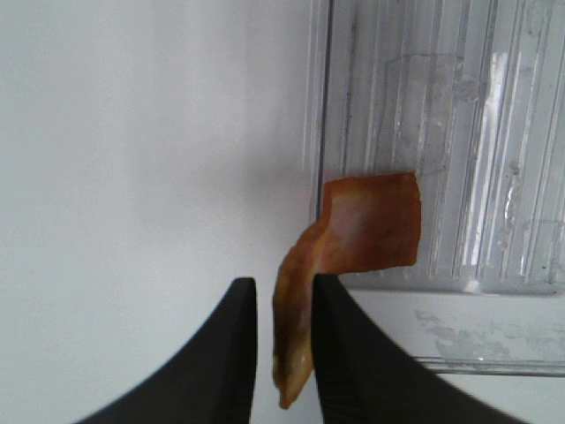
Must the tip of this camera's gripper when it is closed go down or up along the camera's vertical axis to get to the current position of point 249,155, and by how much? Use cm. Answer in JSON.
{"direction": "up", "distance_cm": 4.8}

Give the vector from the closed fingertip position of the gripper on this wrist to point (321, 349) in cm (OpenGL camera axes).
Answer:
(1.1, -1.0, 0.5)

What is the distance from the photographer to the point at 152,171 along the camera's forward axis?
191 mm

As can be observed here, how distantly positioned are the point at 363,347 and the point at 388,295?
5.13 inches

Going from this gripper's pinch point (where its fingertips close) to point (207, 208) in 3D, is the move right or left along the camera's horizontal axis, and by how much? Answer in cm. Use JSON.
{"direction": "left", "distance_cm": 3.3}

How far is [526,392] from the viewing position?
0.219 meters

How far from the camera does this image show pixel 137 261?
201mm

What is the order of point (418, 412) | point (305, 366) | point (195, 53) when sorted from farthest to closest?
point (195, 53)
point (305, 366)
point (418, 412)

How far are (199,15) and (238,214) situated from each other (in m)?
0.085

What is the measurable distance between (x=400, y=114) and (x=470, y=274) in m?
0.082

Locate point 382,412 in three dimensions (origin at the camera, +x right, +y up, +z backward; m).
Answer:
(0.014, -0.031, -0.062)

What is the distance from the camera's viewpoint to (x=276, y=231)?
0.198 m

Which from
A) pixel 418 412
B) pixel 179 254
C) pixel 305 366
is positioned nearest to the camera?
pixel 418 412

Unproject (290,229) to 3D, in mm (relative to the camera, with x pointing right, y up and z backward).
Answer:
(5, -17, -198)

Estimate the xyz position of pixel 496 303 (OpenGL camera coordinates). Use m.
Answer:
(0.102, -0.052, -0.208)

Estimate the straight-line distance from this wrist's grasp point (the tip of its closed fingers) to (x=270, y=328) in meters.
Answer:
0.095

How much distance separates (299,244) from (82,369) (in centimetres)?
15.6

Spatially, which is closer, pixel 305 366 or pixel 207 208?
pixel 305 366

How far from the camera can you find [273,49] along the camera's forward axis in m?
0.180

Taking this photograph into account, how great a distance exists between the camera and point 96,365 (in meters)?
0.212

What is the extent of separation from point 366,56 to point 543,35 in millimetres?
72

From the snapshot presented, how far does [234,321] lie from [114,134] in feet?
0.403

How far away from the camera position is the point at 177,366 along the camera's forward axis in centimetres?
7.6

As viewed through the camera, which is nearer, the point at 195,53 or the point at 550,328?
the point at 195,53

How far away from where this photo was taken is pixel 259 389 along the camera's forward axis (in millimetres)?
217

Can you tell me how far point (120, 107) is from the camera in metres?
0.185
